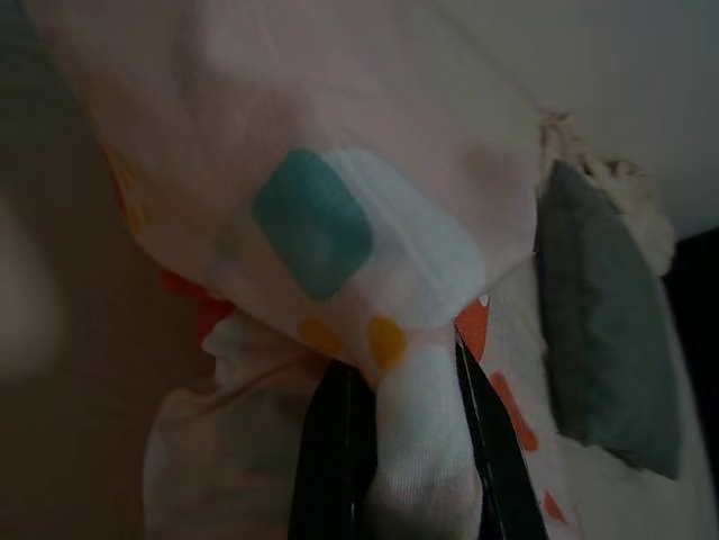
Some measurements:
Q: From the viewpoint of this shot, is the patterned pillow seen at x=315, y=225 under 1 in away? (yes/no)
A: no
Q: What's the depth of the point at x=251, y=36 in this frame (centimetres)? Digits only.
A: 9.0
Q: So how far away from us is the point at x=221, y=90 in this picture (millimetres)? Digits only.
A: 83
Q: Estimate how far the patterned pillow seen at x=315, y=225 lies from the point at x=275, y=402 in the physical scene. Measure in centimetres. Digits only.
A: 4.7
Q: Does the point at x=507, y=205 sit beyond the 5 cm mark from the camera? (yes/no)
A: yes
